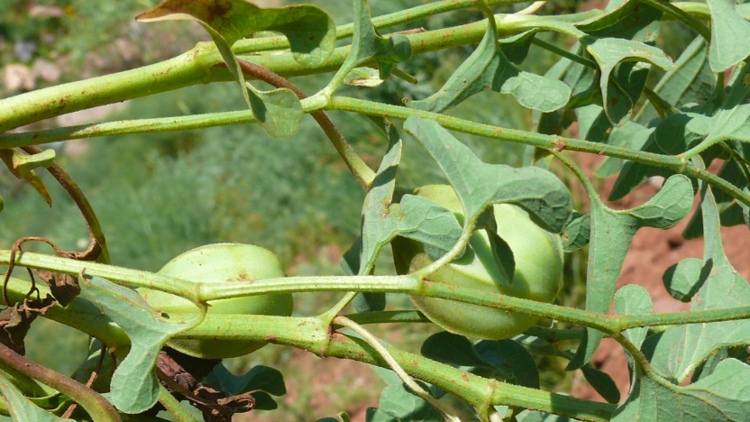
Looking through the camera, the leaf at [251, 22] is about 22 cm away.
